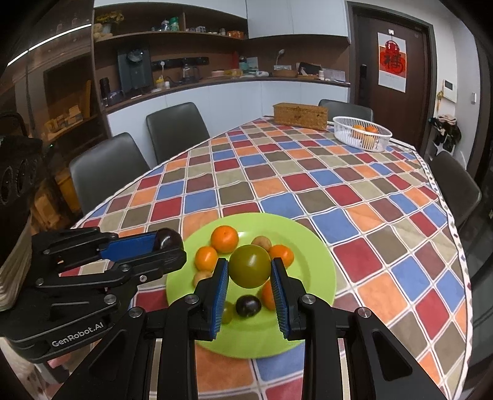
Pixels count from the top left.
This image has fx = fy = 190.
> The white basket near (362,139) should sit in the middle of the final image. Trimming is not allowed, only adding canvas: which side, right or left?
Right
> To reach the white basket near (362,139) from the image centre, should the gripper move away from or towards the image's left edge?
Away from
> Would someone be mistaken to describe the wicker box near (290,114) as bigger than the green fruit near (249,267)?
No
